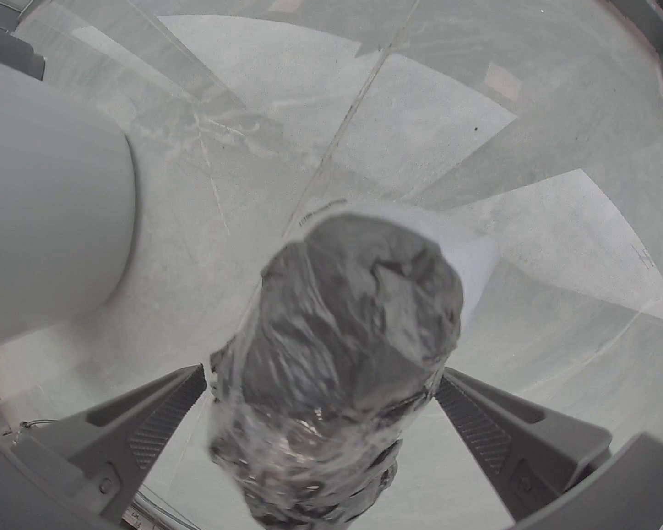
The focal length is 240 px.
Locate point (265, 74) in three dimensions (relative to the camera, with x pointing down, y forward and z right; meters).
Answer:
(-0.128, 0.128, -0.042)

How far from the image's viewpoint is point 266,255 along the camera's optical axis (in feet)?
0.473

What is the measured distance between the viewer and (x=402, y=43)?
0.375 feet

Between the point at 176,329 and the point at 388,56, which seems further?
the point at 176,329

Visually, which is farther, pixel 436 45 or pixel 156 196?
pixel 156 196

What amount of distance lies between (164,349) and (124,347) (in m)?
0.057

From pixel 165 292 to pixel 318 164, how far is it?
14.6 centimetres

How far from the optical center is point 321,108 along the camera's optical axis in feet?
0.423

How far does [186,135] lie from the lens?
139 millimetres

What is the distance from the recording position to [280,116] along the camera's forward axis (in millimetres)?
132

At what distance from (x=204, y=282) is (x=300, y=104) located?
0.442ft

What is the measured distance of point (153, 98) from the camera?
13.7 cm

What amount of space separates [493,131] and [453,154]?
0.106 ft

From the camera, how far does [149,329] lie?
0.528 feet

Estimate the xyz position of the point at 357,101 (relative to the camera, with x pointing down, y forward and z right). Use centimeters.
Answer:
(-9.9, 12.6, 1.8)

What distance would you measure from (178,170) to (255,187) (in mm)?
65

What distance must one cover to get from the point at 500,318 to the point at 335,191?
126 millimetres

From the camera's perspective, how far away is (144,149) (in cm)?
14.3

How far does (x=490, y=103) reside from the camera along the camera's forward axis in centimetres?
11.4

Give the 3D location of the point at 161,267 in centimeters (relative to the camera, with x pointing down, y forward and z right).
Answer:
(0.4, 15.4, -12.7)
